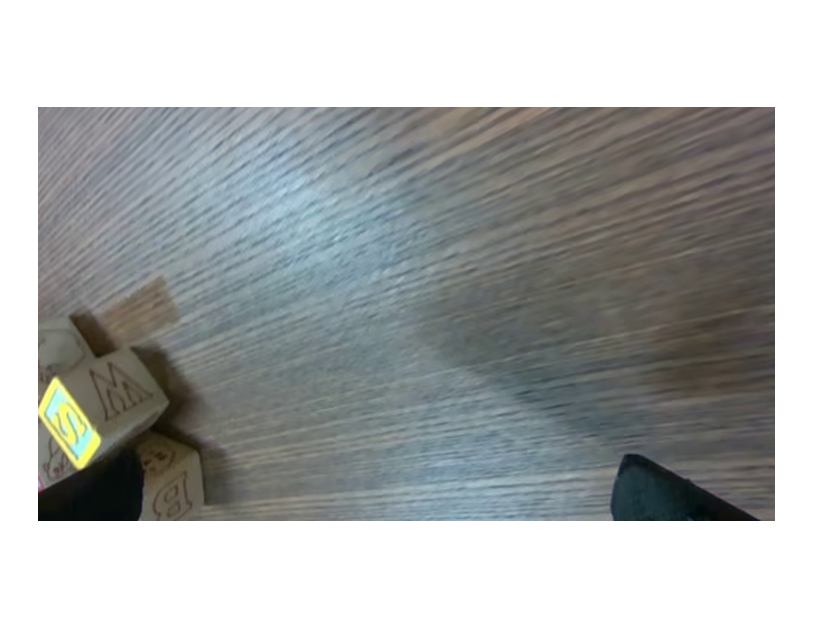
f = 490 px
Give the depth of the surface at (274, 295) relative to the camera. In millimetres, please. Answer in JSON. {"value_mm": 150}
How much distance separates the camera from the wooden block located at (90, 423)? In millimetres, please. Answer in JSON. {"value_mm": 163}
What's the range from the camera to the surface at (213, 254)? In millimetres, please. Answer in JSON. {"value_mm": 156}
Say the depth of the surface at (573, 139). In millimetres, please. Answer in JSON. {"value_mm": 103}
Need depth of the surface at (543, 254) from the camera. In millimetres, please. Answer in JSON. {"value_mm": 113}
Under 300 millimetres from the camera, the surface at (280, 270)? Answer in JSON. {"value": true}
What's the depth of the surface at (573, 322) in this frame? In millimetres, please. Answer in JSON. {"value_mm": 115}
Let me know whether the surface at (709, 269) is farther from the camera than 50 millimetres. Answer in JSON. {"value": true}
